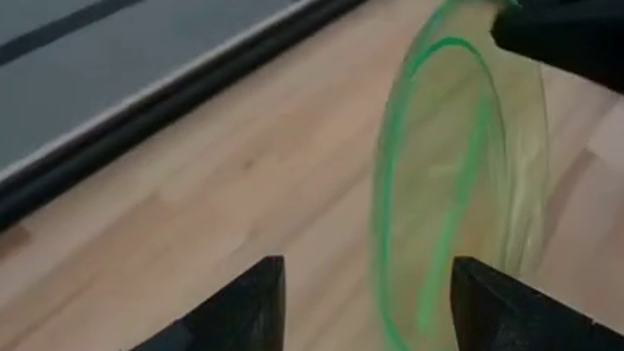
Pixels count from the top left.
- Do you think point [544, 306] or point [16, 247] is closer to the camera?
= point [544, 306]
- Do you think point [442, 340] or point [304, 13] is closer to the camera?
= point [442, 340]
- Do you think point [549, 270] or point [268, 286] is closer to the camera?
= point [268, 286]
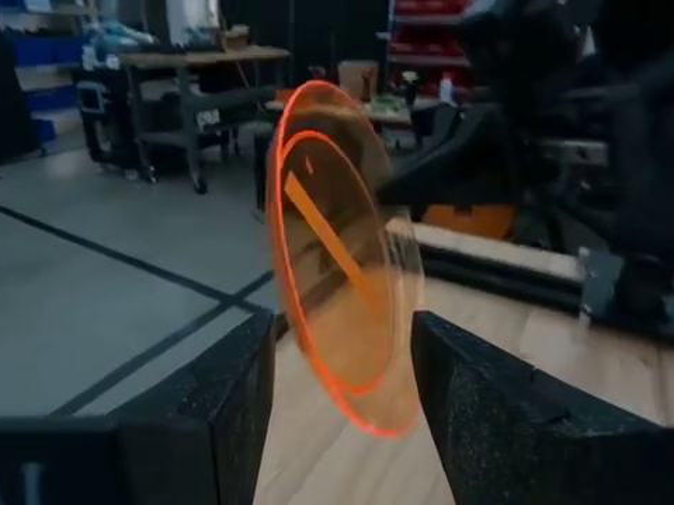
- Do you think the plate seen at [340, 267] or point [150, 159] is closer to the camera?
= plate seen at [340, 267]
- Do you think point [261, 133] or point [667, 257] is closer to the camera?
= point [667, 257]
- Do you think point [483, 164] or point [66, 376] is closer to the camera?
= point [483, 164]
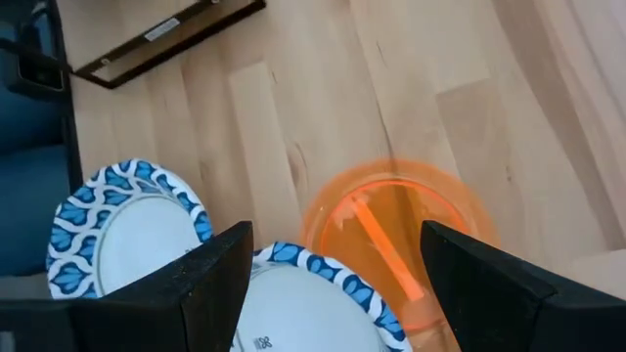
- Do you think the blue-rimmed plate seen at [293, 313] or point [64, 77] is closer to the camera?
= blue-rimmed plate seen at [293, 313]
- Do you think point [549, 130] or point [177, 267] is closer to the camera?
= point [177, 267]
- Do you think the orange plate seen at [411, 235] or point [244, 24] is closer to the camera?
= orange plate seen at [411, 235]
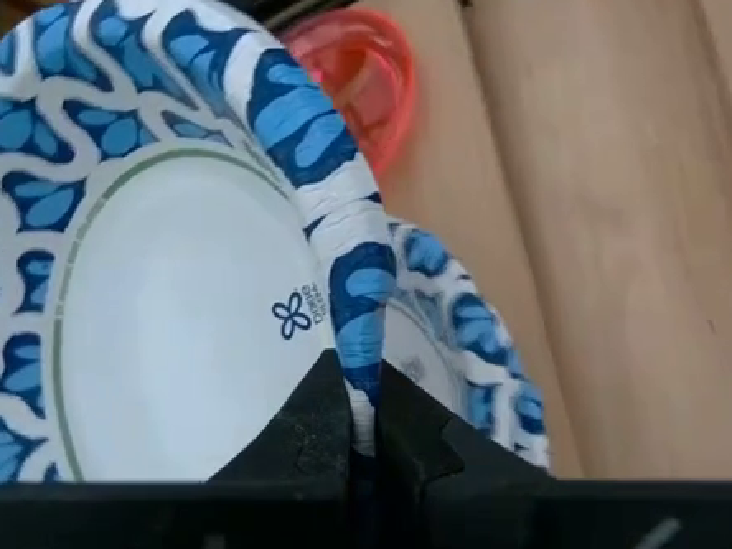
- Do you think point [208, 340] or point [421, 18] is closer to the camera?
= point [208, 340]
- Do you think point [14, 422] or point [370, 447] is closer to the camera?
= point [370, 447]
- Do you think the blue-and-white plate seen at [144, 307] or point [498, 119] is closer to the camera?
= blue-and-white plate seen at [144, 307]
